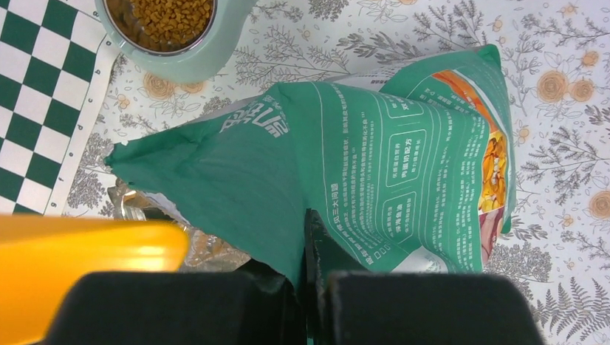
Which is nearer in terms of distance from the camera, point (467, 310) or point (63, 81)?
point (467, 310)

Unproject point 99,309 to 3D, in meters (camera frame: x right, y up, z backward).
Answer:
(-0.021, -0.014, -0.032)

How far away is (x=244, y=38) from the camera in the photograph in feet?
1.282

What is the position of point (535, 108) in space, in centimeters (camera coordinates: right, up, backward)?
(30.0, 8.4, -41.1)

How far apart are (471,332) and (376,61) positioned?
0.406 meters

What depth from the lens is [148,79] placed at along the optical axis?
1.298 ft

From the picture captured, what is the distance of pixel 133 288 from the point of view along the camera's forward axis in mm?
33

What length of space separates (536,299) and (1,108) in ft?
2.503

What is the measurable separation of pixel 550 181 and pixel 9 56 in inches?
27.87

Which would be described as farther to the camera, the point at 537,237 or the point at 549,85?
the point at 537,237

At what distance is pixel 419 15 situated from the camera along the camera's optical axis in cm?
39.1

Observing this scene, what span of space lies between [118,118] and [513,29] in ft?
1.667

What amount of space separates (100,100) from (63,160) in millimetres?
94

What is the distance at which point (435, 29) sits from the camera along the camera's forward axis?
0.394 meters

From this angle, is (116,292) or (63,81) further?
(63,81)

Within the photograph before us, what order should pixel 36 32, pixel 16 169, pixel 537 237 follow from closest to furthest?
pixel 36 32 → pixel 16 169 → pixel 537 237

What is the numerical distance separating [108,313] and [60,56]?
0.478 m

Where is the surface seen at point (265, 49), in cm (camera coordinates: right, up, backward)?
(-4.9, 15.1, -39.3)

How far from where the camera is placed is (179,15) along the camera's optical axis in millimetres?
358

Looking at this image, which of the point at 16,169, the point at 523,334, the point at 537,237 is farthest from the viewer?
the point at 537,237

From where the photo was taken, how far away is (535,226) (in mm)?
437

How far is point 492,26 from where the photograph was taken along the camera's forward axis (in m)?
0.394

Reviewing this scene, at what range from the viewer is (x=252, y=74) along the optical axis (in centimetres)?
39.8
